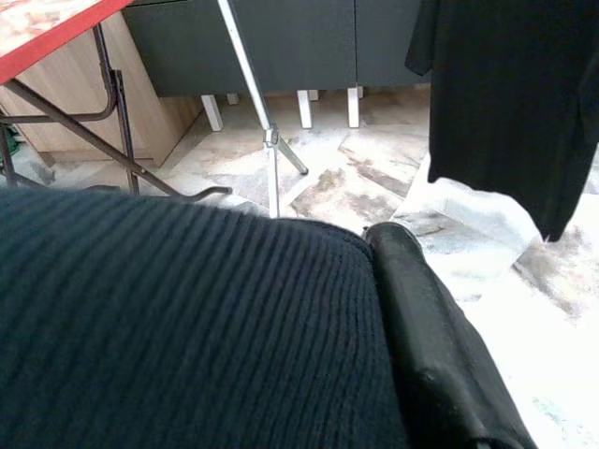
Estimate how far from the lens pixel [374, 155] is. Roughly is fine. Answer: 129 cm
Estimate how far from the lens pixel [406, 144] is. Roughly is fine. Answer: 131 cm
Estimate how far from the lens pixel [313, 224] is. Roughly is fine. Answer: 7 cm
Estimate how far from the lens pixel [332, 332] is. Roughly is fine. Answer: 6 cm
Estimate how far from the lens pixel [537, 218] is. Roughly is fine. Answer: 88 cm
Estimate how far from the lens pixel [101, 225] is. Roughly is fine. Answer: 6 cm
Judging from the image, how far is pixel [55, 108] from pixel [406, 144]? Roughly is fine. Answer: 104 cm
